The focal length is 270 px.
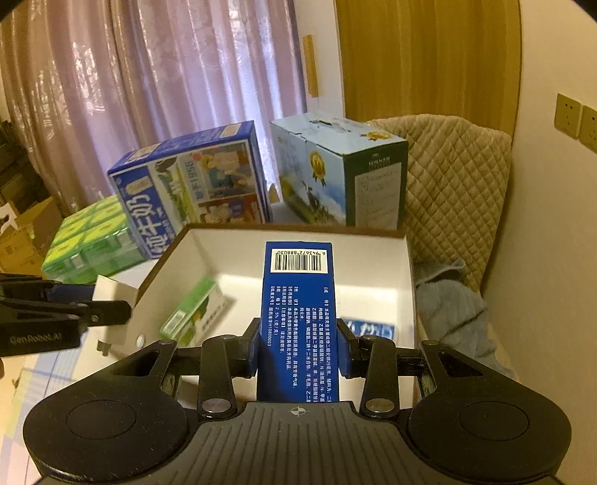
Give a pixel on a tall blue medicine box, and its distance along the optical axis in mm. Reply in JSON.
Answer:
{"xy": [300, 317], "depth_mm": 124}

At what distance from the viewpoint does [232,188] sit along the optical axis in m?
0.462

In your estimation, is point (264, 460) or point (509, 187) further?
point (509, 187)

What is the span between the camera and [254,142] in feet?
1.409

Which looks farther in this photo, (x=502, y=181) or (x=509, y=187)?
(x=509, y=187)

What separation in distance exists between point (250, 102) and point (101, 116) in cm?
85.4

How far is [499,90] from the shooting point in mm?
471

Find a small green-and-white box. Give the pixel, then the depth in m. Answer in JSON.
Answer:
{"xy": [194, 312], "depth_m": 0.376}

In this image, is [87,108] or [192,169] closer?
[192,169]

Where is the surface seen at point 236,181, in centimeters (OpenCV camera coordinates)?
(-10.4, -13.0, 45.4)

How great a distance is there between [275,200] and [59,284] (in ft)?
2.068

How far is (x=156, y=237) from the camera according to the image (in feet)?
1.709

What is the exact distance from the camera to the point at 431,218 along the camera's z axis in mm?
633

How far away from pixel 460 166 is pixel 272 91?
41.03 inches

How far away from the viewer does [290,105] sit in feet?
4.082

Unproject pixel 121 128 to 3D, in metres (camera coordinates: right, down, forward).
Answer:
(-0.965, -0.712, 1.181)

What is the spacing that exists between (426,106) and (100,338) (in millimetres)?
693

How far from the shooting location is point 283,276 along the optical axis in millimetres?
136

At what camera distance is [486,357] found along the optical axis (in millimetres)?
587
